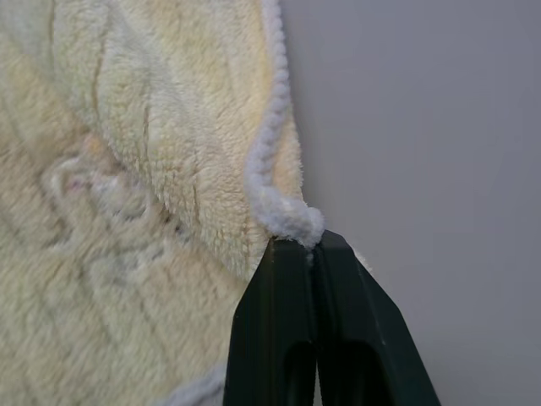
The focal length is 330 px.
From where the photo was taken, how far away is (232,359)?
59mm

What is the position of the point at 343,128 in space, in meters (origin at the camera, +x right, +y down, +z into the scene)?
(0.036, -0.035, 0.157)

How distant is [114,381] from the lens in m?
0.108

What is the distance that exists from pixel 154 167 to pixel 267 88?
4.7cm

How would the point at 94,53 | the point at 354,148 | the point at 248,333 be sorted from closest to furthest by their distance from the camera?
the point at 248,333 → the point at 94,53 → the point at 354,148

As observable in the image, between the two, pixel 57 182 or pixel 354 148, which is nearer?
pixel 57 182

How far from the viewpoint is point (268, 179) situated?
0.095 meters

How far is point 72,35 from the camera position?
97mm

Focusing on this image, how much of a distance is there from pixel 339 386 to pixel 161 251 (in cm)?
7.2

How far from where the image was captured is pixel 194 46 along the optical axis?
117 mm

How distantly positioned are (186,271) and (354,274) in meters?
0.063

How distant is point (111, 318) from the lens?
11.0cm

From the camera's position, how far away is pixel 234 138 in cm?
10.7

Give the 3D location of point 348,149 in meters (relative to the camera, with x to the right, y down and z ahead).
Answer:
(0.038, -0.025, 0.156)

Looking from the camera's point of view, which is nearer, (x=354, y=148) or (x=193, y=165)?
(x=193, y=165)

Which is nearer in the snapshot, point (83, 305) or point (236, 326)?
point (236, 326)

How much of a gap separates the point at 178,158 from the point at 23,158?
5.5 centimetres

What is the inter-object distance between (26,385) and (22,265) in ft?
0.121

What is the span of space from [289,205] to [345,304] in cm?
2.9

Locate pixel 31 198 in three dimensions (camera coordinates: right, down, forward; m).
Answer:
(-0.079, -0.002, 0.110)

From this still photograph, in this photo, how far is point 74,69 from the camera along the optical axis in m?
0.098

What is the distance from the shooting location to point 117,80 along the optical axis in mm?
98

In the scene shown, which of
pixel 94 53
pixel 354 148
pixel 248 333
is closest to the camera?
pixel 248 333
